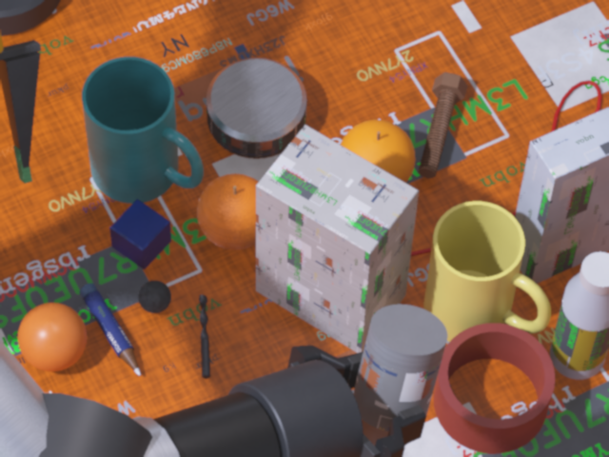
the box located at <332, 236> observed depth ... 1.6m
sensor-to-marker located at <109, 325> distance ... 1.8m
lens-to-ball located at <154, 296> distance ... 1.8m
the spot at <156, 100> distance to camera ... 1.8m
